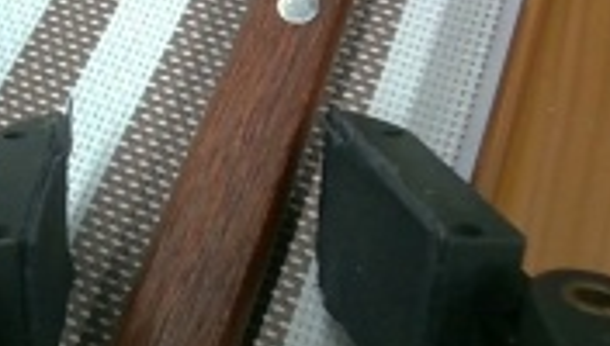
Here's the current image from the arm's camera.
From the camera's viewpoint, the closer of the spot at pixel (504, 333) and the spot at pixel (542, 247) is the spot at pixel (504, 333).
A string stretched from the spot at pixel (573, 153) to the spot at pixel (358, 160) would measure 4.9 centimeters.
The spot at pixel (504, 333) and the spot at pixel (542, 247) are 4.8 centimeters apart.
